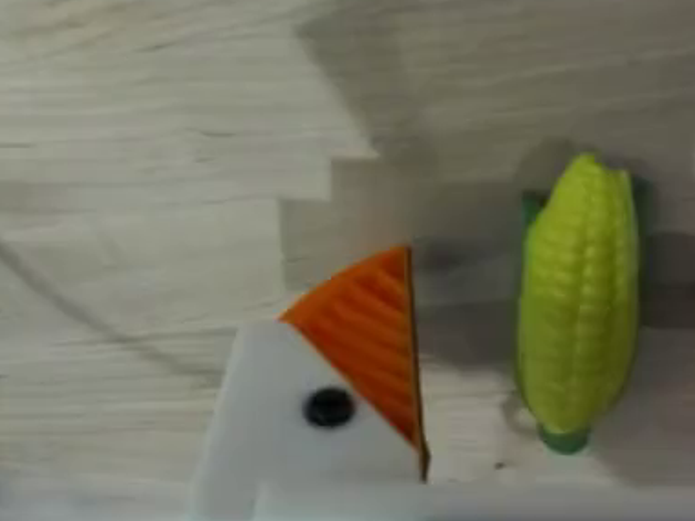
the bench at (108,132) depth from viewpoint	19.7 cm
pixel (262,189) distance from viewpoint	19.9 cm
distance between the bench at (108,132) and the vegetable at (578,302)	13.9 cm
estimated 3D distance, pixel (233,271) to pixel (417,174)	6.8 cm
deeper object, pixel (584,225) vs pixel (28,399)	pixel (28,399)
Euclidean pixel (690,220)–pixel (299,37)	12.0 cm
